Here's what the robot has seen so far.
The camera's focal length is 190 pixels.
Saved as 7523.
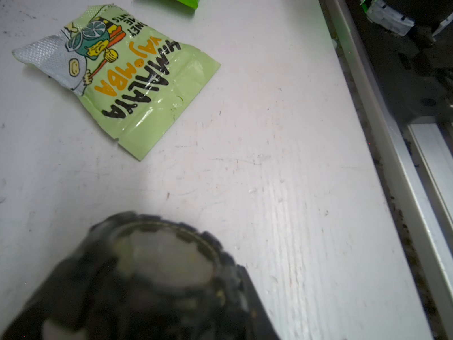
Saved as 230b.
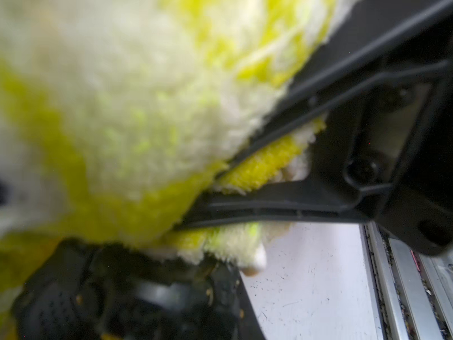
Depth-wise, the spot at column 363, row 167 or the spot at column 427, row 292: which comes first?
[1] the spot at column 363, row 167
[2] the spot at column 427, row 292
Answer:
[1] the spot at column 363, row 167
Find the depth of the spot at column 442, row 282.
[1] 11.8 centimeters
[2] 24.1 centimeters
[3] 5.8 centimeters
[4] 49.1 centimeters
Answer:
[2] 24.1 centimeters
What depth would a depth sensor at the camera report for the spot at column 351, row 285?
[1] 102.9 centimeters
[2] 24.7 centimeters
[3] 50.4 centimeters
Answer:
[2] 24.7 centimeters
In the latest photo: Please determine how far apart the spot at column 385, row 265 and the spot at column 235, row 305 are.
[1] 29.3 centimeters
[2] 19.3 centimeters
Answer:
[1] 29.3 centimeters
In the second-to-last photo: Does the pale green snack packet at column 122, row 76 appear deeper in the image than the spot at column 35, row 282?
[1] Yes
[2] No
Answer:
[1] Yes
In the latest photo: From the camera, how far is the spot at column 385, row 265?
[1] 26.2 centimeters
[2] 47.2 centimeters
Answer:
[1] 26.2 centimeters
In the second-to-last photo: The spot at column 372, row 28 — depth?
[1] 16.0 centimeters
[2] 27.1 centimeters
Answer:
[1] 16.0 centimeters
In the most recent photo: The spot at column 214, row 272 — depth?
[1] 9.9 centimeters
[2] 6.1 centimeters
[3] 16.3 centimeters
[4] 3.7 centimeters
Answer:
[2] 6.1 centimeters
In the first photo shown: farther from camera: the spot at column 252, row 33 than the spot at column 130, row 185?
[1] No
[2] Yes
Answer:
[2] Yes
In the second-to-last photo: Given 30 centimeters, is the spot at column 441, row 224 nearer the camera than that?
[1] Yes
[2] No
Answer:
[1] Yes
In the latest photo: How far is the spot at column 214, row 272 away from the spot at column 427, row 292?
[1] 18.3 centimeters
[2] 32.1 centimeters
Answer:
[2] 32.1 centimeters
